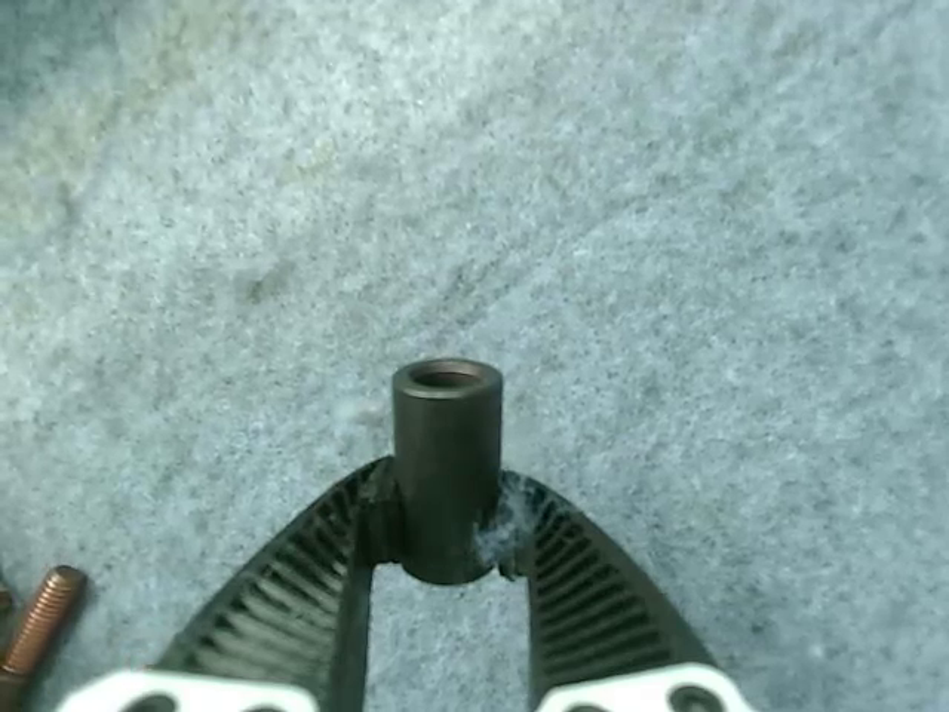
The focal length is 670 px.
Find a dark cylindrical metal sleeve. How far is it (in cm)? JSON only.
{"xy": [447, 399], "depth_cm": 10.3}
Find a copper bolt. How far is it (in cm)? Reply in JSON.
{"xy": [45, 616], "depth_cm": 17.6}
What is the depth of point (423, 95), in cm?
17.1
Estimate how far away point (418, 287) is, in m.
0.17
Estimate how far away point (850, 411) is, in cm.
14.3
